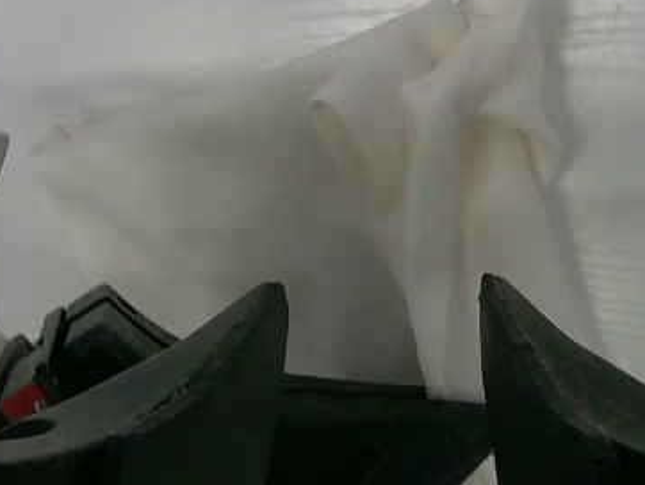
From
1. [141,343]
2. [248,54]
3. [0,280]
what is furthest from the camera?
[0,280]

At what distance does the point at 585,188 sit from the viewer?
7.81 inches

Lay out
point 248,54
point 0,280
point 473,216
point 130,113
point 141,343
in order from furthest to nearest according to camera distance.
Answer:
1. point 0,280
2. point 130,113
3. point 248,54
4. point 473,216
5. point 141,343

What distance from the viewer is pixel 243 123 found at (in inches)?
9.88

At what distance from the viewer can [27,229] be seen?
32.0 cm

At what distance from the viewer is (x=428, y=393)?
21.7 cm

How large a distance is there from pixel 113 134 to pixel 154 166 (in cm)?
2.3

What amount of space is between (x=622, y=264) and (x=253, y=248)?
130 millimetres

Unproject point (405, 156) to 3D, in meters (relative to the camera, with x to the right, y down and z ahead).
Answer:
(0.026, -0.027, 0.222)

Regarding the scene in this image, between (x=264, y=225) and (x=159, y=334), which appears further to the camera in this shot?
(x=264, y=225)

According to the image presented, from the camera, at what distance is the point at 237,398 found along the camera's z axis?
9.7 cm

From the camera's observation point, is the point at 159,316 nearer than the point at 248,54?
No

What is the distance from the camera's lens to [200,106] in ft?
0.85

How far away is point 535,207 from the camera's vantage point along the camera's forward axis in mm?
207

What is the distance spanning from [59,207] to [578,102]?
21.5cm

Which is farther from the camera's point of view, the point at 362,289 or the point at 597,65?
the point at 362,289

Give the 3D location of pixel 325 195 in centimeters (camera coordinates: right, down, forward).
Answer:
(0.1, -1.6, 24.2)

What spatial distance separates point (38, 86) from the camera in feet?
0.97

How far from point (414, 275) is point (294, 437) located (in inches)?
2.65

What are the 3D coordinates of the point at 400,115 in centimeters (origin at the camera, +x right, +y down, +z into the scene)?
(2.5, -4.0, 22.0)

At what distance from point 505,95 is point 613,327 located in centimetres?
7.7

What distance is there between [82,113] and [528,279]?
7.25 inches

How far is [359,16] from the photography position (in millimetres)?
219
